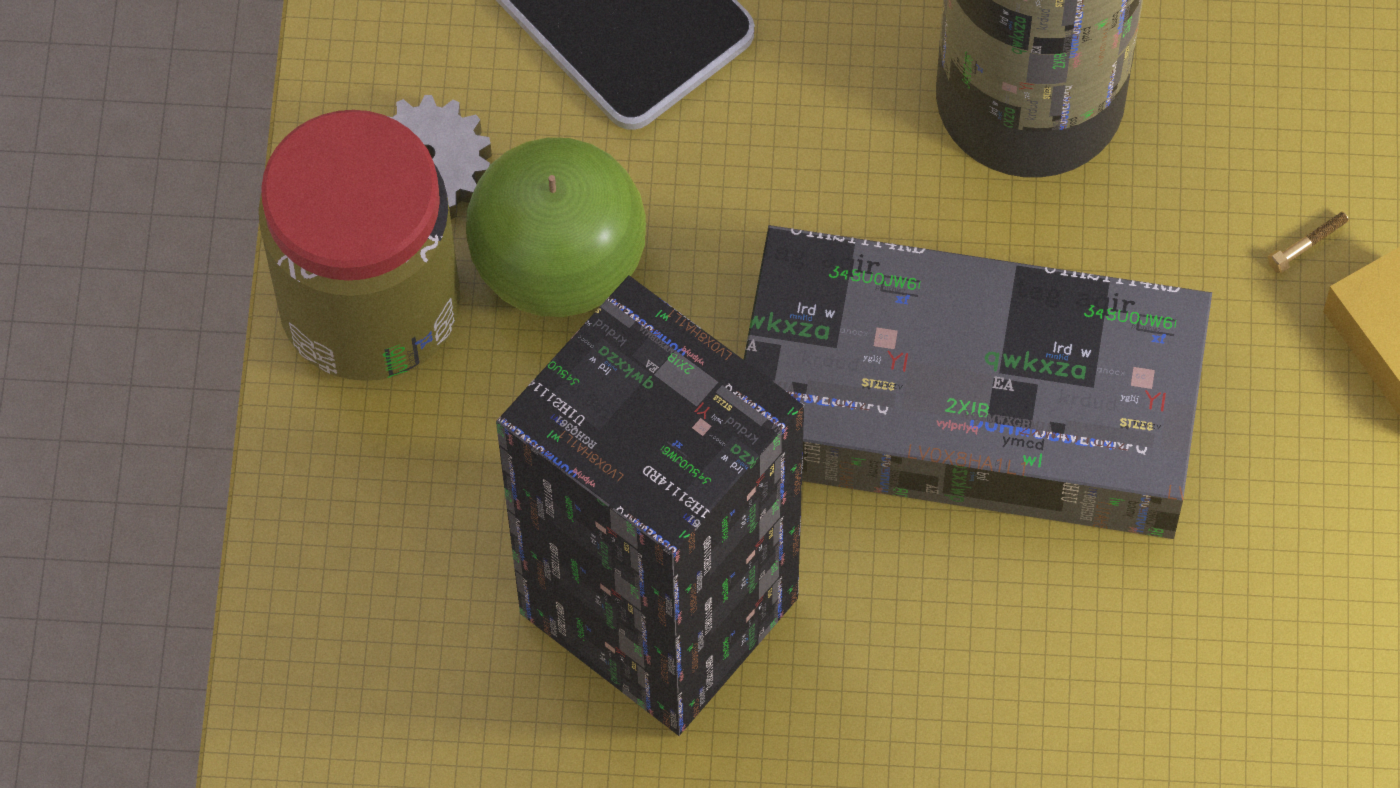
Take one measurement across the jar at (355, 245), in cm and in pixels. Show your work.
Real size ≈ 6.9 cm
Opposite edges: (268, 265), (450, 225)
Size in the image = √((450 − 268)² + (265 − 225)²) = 186 px
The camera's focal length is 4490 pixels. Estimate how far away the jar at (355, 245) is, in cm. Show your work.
Depth = focal length × real size / size in the image = 4490 × 6.9 / 186 = 166.6 cm
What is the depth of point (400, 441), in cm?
173.7
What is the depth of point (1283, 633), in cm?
170.1
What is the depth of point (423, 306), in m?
1.702
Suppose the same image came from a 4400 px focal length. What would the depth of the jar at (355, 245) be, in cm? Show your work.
Depth = focal length × real size / size in the image = 4400 × 6.9 / 186 = 163.2 cm
